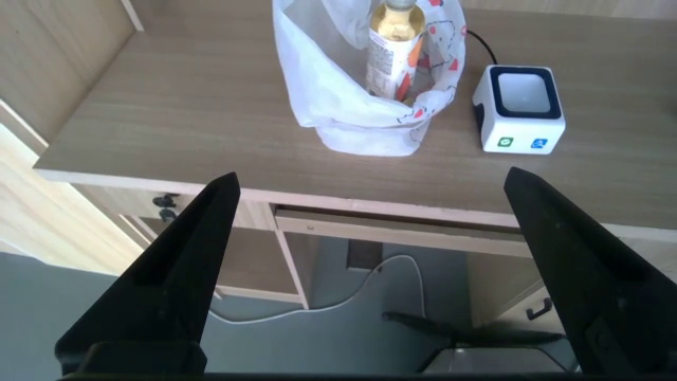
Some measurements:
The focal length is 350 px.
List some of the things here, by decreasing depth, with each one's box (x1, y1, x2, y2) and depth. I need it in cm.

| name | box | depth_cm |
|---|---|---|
| white plastic bag | [273, 0, 466, 157] | 55.2 |
| plastic bottle | [367, 0, 425, 102] | 42.1 |

